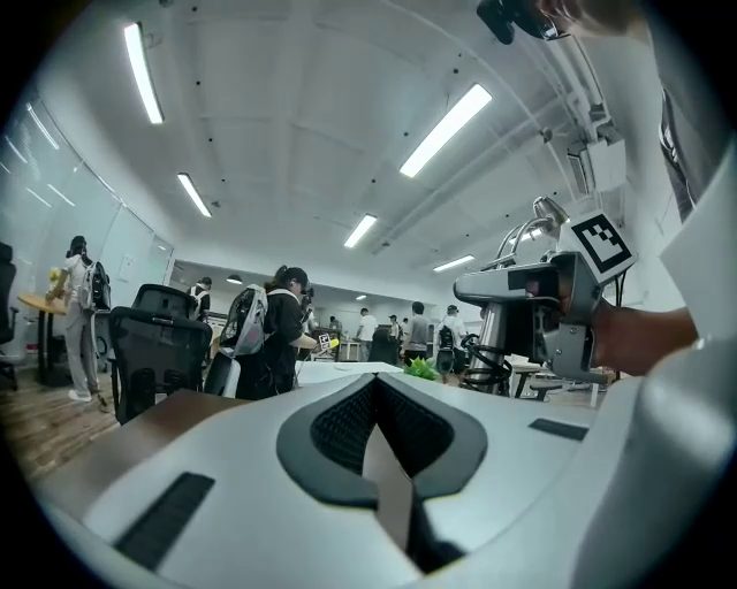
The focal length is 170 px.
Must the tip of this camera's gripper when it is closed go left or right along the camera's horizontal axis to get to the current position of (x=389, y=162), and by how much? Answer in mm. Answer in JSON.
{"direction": "right", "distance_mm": 301}

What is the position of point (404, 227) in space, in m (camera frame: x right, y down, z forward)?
(0.778, -1.453, 3.678)

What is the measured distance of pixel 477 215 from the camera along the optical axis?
3.002 metres

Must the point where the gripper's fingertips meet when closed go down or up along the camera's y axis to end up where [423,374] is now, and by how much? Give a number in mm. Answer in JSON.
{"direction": "down", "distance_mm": 318}

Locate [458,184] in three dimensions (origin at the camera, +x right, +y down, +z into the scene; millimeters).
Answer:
(1468, -1782, 2411)

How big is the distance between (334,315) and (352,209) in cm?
321.9

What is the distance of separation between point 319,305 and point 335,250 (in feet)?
5.805

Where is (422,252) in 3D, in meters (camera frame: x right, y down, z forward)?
(1.487, -1.139, 4.756)

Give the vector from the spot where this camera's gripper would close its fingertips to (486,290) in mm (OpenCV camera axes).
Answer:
(105, -55, 40)

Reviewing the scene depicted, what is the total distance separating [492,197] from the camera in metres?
2.477

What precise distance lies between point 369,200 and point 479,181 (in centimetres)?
201.1

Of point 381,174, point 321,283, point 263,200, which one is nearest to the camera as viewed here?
point 381,174

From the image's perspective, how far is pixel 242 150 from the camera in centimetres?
192.3

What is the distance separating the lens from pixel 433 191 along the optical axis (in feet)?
8.953

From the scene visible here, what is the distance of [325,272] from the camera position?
14.585 feet

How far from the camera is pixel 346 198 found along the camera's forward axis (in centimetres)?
314.6

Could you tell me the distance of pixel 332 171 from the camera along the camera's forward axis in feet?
8.338

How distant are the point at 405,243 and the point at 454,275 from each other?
2.439 meters

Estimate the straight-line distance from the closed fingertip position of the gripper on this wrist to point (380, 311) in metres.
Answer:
5.668

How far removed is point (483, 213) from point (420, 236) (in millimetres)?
1518

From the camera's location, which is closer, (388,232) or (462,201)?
(462,201)

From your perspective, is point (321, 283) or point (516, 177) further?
point (321, 283)

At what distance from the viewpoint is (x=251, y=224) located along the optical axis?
143.83 inches

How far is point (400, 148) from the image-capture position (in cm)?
204.7

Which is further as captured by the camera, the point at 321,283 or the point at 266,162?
the point at 321,283

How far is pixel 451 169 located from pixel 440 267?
2.518 metres

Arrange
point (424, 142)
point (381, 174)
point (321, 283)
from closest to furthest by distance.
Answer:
point (424, 142) < point (381, 174) < point (321, 283)
